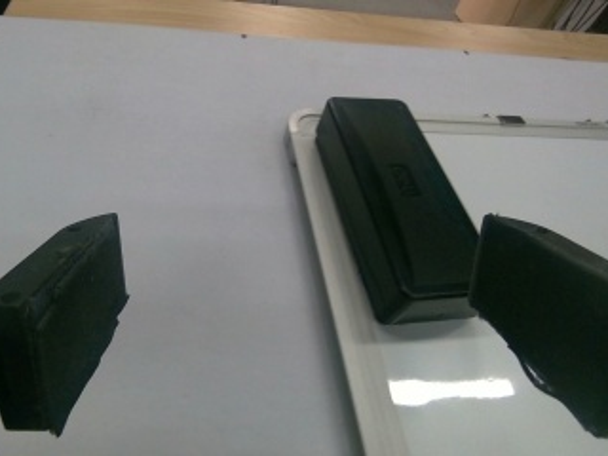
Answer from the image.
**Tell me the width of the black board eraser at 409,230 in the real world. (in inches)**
2.1 inches

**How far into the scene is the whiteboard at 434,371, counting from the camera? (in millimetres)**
176 millimetres

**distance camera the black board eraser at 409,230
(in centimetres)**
17.9 centimetres

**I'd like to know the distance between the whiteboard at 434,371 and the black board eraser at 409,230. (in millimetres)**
61 millimetres

